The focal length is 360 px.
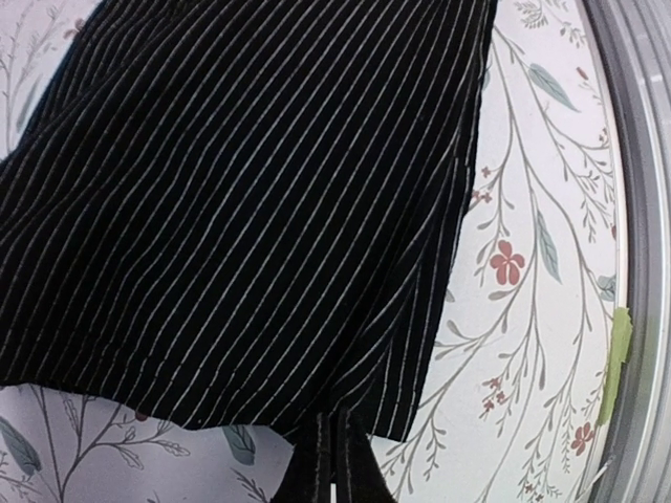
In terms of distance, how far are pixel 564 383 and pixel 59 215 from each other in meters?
0.21

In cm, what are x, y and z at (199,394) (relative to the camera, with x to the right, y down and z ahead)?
(-4.3, 4.8, 10.4)

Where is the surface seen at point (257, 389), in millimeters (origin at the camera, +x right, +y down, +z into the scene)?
(-24, 46, 106)

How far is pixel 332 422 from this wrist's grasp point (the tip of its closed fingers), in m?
0.004

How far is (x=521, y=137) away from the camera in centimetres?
13.1

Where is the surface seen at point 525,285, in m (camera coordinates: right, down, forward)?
(0.074, 0.015, 0.123)

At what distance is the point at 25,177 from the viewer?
0.10m

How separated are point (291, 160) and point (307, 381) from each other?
0.07 metres

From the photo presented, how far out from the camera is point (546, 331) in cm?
12.1

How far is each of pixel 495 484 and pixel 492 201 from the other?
0.372 ft

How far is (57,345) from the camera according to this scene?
99 millimetres

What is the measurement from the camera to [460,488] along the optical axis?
0.361ft

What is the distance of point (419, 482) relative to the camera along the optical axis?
109mm

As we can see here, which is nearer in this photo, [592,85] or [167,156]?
[167,156]

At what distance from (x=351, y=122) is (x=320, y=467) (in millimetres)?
104

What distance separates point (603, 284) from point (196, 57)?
0.19 m

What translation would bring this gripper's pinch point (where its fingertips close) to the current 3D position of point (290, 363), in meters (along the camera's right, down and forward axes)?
(-0.014, -0.015, 0.015)

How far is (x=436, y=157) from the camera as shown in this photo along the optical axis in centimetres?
12.0

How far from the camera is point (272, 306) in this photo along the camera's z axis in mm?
110

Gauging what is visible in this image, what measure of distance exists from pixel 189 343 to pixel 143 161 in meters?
0.06

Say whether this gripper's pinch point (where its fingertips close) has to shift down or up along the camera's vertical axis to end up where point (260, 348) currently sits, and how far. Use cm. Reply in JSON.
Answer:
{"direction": "up", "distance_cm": 2.0}

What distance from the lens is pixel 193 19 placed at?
0.11 meters

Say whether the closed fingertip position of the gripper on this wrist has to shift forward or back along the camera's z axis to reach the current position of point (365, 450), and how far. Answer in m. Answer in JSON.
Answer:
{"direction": "back", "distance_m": 0.022}

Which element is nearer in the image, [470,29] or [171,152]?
[171,152]
